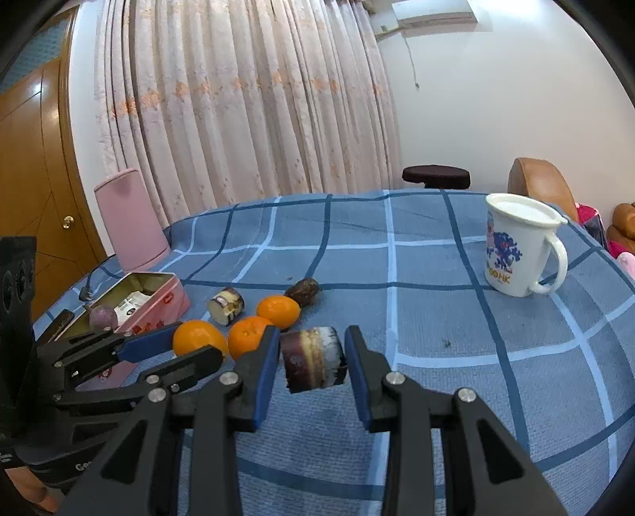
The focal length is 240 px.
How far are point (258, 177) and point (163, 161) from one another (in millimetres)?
559

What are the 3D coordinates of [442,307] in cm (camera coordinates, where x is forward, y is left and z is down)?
(21.8, -13.3, 3.6)

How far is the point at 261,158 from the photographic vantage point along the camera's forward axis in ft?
4.282

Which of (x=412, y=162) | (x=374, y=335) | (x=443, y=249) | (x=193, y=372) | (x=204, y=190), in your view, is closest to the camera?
(x=193, y=372)

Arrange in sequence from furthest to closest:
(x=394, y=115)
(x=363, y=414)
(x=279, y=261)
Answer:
(x=394, y=115)
(x=279, y=261)
(x=363, y=414)

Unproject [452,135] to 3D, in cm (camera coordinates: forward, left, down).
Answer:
(180.4, -139.7, -133.8)

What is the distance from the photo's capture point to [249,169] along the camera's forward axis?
1.265m

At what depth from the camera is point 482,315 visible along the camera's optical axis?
19.5 cm

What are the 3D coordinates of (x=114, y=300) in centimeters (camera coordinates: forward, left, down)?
(30.7, 32.6, 4.8)

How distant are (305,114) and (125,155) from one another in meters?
1.129

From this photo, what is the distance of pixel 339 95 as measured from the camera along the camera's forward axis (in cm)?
153.5

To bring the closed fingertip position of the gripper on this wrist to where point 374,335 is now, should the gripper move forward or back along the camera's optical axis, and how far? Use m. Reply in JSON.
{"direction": "forward", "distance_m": 0.075}

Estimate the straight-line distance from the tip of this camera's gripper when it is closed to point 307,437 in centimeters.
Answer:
7.6

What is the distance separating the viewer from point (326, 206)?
0.420m

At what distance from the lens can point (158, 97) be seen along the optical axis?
2.539 ft

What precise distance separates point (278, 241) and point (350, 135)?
5.831 feet

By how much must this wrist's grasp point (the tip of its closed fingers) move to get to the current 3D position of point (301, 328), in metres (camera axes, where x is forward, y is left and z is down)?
(0.105, 0.010, 0.019)

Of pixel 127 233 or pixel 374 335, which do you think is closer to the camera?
pixel 374 335

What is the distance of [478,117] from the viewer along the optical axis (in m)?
1.511

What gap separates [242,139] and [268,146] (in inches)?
7.03

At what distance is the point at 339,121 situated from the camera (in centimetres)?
163.1

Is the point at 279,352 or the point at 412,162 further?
the point at 412,162

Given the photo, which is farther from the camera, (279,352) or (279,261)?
(279,261)

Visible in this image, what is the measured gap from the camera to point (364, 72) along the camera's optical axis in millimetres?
1615

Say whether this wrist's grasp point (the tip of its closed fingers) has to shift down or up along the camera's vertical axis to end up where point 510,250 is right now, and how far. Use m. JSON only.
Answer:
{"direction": "up", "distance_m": 0.059}

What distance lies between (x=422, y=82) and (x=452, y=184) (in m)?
1.166

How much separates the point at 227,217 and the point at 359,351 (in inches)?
18.23
